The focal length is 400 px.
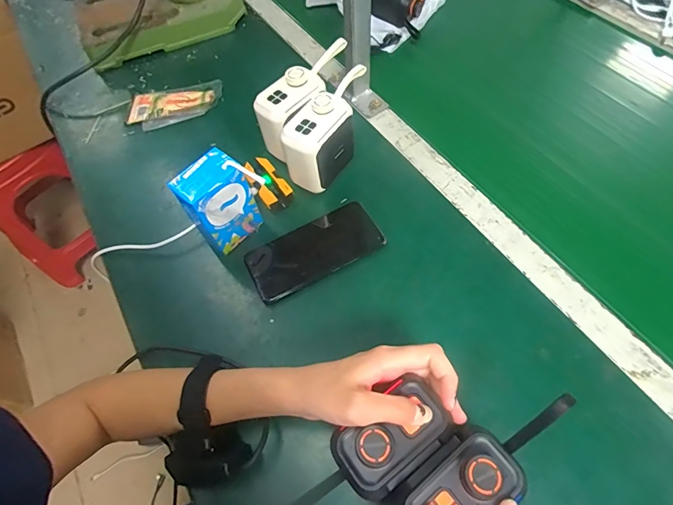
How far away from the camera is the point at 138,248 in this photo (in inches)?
19.37

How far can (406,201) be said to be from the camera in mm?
496

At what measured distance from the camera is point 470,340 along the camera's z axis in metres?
0.397

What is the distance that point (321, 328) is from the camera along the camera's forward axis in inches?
16.65

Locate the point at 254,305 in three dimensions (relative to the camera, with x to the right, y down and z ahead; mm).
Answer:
(-92, 60, 444)

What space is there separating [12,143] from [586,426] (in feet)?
4.571

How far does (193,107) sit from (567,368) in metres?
0.606

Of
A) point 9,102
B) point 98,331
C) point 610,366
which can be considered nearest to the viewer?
point 610,366

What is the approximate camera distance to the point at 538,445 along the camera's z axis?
356mm

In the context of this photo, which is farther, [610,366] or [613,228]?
[613,228]

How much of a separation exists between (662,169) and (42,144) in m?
1.481

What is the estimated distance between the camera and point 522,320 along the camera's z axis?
40.8 centimetres

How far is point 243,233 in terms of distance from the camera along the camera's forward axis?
1.569 feet

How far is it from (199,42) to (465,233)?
0.592 metres

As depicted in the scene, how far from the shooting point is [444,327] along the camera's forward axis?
40.6cm

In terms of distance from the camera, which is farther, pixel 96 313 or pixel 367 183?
pixel 96 313

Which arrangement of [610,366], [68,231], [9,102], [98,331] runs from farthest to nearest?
[68,231] > [98,331] > [9,102] > [610,366]

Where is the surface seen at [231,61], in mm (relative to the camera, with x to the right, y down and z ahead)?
(-178, -323, 673)

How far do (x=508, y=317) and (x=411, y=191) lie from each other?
0.191 metres

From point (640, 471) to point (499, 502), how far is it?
17.6 centimetres

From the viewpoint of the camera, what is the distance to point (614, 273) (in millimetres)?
738

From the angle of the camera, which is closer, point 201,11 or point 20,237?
point 201,11

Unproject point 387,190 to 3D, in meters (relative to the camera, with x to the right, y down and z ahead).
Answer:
(0.066, -0.079, 0.508)
